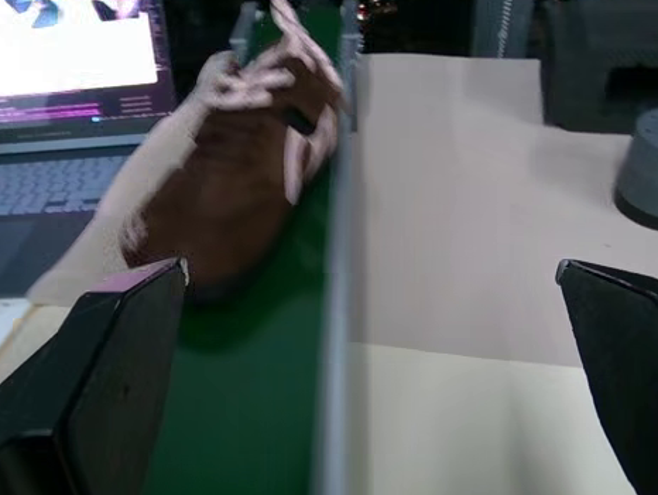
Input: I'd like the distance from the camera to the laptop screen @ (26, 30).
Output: 59.0 cm
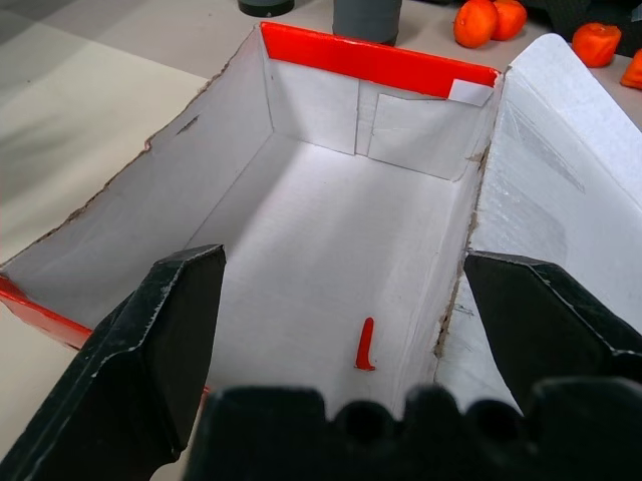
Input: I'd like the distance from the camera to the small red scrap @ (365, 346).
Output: 20.7 cm
